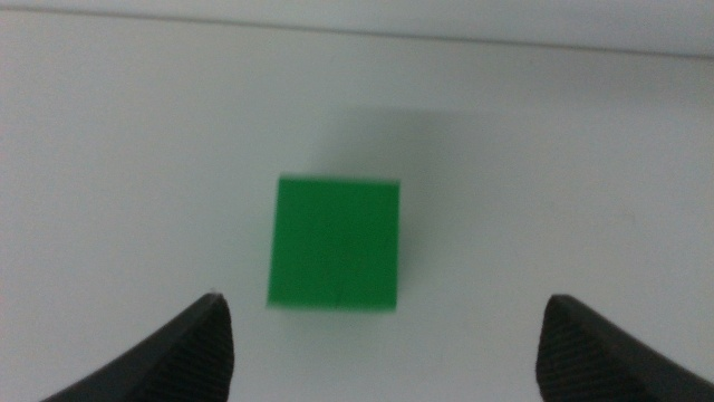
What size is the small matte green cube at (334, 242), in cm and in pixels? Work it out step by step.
Actual span ≈ 5.1 cm
Edge pixels: (331, 307), (337, 180)
Apparent span = √((337 - 331)² + (307 - 180)²) = 127 px
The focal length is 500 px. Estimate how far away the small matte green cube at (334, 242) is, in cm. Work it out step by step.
Depth = focal length × actual span / apparent span = 500 × 5.1 / 127 = 20.1 cm
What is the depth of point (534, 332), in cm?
24.7
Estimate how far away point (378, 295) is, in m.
0.201
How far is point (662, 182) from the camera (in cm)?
26.8
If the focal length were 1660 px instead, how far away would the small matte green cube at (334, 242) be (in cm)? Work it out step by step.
Depth = focal length × actual span / apparent span = 1660 × 5.1 / 127 = 66.7 cm
